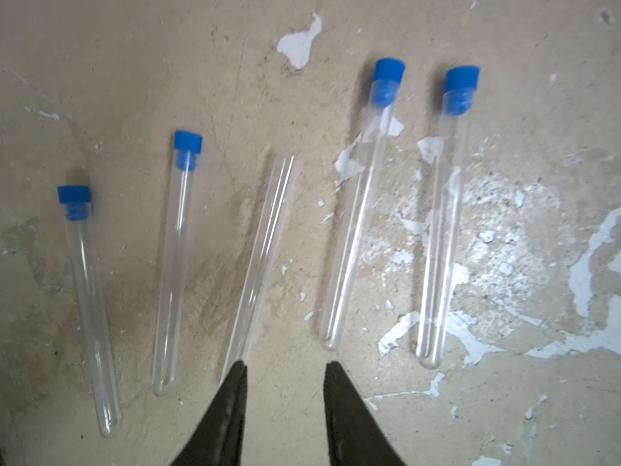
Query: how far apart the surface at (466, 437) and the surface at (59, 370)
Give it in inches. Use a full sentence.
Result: A straight line from the surface at (466, 437) to the surface at (59, 370) would be 11.0 in long.
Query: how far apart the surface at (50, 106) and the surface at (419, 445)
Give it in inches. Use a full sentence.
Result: A straight line from the surface at (50, 106) to the surface at (419, 445) would be 12.6 in long.
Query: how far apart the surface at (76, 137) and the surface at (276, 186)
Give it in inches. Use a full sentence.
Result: A straight line from the surface at (76, 137) to the surface at (276, 186) would be 5.4 in long.
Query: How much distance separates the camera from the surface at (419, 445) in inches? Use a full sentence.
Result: The z-distance from the camera to the surface at (419, 445) is 7.1 in.
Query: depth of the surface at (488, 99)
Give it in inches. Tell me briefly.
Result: The surface at (488, 99) sits 6.4 in from the camera.
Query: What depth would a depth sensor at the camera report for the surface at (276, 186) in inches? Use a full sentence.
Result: The estimated depth of the surface at (276, 186) from the camera is 6.4 in.
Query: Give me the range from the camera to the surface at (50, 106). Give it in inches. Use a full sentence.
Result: The surface at (50, 106) lies at roughly 6.2 in from the camera.
